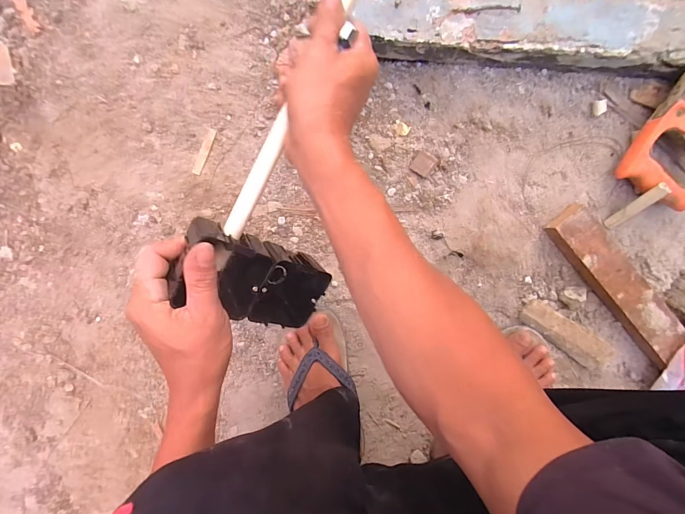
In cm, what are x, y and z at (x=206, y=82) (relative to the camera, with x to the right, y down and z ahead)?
(-21.0, -26.9, 52.3)

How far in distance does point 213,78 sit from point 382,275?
1.487ft

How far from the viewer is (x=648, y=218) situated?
485 millimetres

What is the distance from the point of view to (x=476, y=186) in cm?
49.9

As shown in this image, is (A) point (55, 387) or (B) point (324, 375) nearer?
(B) point (324, 375)

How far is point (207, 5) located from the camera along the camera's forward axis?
0.51 m

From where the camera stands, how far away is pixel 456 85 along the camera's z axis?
47.5cm

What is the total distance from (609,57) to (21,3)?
837 mm

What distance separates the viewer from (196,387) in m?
0.28

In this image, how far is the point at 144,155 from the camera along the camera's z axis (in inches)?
21.24

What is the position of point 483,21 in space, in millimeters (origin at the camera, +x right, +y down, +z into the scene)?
(173, -288, 417)

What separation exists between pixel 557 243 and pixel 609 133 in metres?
0.17

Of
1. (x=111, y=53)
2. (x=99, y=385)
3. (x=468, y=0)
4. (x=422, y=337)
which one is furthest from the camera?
(x=99, y=385)

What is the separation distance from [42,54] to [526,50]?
0.70m

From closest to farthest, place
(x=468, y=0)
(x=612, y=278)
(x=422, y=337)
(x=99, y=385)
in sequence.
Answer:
1. (x=422, y=337)
2. (x=468, y=0)
3. (x=612, y=278)
4. (x=99, y=385)

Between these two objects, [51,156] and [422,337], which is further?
[51,156]

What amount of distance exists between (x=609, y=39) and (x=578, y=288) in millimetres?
325

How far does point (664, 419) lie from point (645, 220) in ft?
1.25

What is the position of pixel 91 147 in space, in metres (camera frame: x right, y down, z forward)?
(-0.401, -0.175, 0.542)

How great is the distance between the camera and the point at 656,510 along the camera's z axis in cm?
16.6

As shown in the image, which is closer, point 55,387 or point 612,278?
point 612,278

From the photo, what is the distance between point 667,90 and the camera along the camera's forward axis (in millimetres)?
449

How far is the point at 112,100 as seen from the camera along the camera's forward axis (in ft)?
1.75
